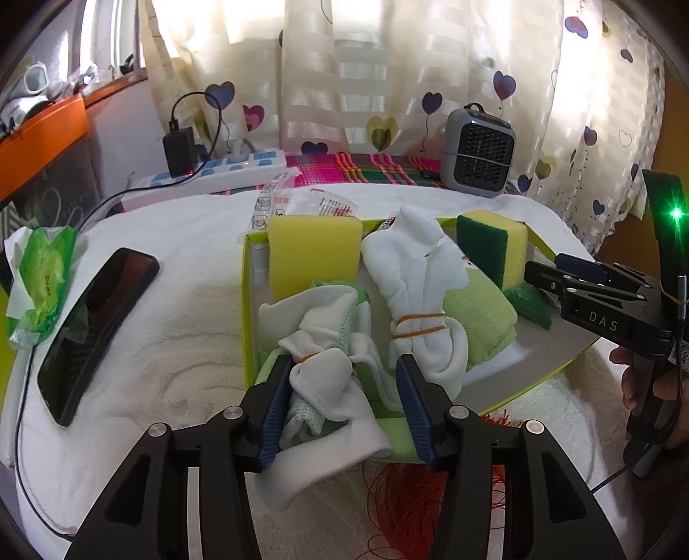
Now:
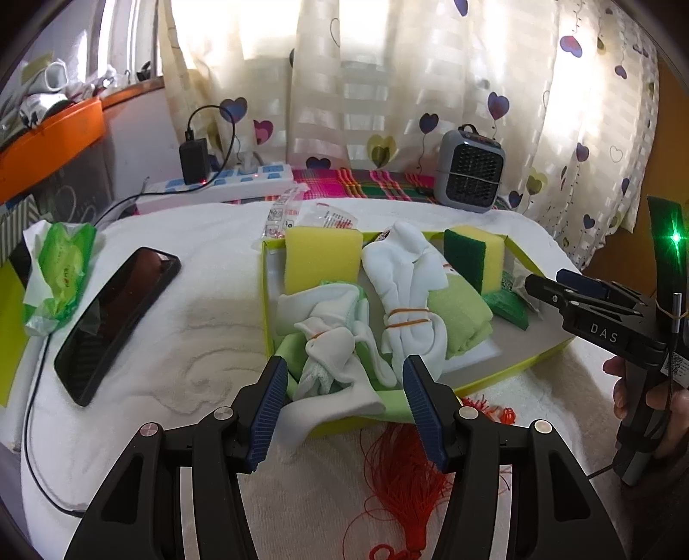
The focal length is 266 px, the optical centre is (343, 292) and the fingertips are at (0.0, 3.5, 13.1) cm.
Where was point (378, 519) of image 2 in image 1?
[384, 558]
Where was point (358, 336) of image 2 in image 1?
[357, 355]
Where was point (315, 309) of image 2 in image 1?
[304, 318]
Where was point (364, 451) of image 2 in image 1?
[367, 483]
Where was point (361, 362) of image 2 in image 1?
[361, 388]
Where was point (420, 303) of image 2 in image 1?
[436, 306]
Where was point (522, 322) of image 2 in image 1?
[545, 320]
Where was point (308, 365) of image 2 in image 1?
[293, 400]
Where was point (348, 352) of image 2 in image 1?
[344, 378]
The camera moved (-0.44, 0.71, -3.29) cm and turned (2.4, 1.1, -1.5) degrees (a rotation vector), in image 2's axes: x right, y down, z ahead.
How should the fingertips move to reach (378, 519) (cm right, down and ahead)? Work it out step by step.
Same point in image 1: (384, 558)
Lens distortion: too large to triangulate
Depth ≈ 10.8 cm
Right of the camera ≈ 2.0 cm
Down from the camera ≈ 12.8 cm
From the fingertips = (right, down, depth) - fingertips = (2.0, 12.8, 10.8) - (0.0, 3.5, 13.1) = (2.0, 9.3, -2.3) cm
Between the fingers? no
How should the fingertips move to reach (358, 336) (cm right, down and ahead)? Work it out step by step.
Same point in image 1: (357, 355)
Lens distortion: small
Without the rotation = (357, 355) rotated by (-2.4, -1.1, 1.5) degrees = (350, 367)
Parallax in y = 367 - 336 = 31 px
Pixels from centre = 367 - 292 = 75 px
Depth = (focal length × move down - pixels from centre × move ahead) / parallax = (266 × 0.71 - 75 × (-3.29)) / 31 = (188.86 - (-246.75)) / 31 = 435.61 / 31 = 14.1 cm
Right of the camera = (x - centre x) × depth / focal length = (358 - 343) × 14.1 / 266 = 0.8 cm
Down from the camera = (y - centre y) × depth / focal length = (336 - 292) × 14.1 / 266 = 2.3 cm
From the fingertips = (right, down, depth) - fingertips = (0.8, 2.3, 14.1) - (0.0, 3.5, 13.1) = (0.8, -1.2, 1.0) cm
Between the fingers? maybe
